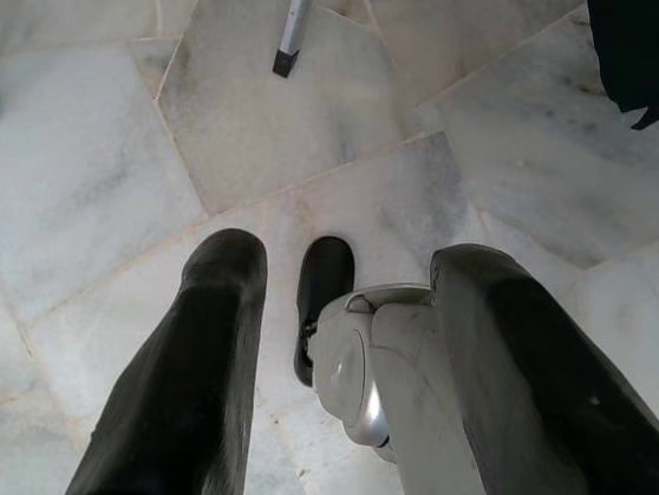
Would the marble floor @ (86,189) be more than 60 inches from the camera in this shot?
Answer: no
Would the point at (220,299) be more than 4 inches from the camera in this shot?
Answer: no
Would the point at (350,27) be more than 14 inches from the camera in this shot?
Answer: yes
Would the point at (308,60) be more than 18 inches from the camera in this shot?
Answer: yes
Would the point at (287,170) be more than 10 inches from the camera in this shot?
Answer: yes
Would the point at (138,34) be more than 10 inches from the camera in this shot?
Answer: yes
